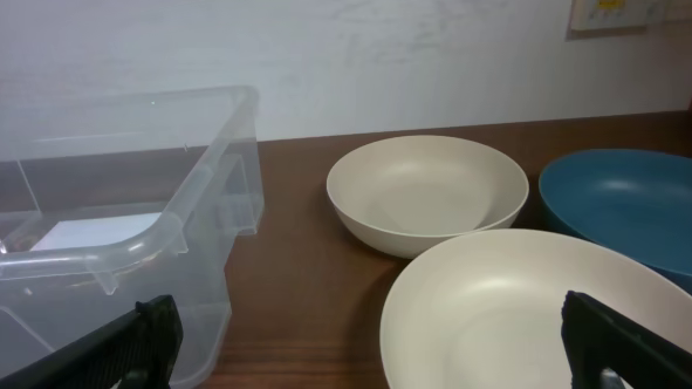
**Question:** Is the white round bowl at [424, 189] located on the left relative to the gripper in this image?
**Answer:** No.

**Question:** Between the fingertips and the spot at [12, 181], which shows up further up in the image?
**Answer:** The spot at [12, 181].

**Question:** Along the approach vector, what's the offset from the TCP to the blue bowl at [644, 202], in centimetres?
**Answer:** 28.6 centimetres.

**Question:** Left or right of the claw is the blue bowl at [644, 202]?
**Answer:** Right.

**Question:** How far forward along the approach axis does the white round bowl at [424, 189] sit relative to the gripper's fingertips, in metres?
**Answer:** 0.339 metres.

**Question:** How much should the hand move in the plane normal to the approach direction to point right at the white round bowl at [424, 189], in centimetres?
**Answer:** Right by 7.3 centimetres, then down by 13.2 centimetres.

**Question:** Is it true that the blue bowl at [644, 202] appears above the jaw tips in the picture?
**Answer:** Yes.

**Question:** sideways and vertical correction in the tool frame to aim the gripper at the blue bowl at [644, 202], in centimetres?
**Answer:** Right by 30.1 centimetres, then down by 12.1 centimetres.

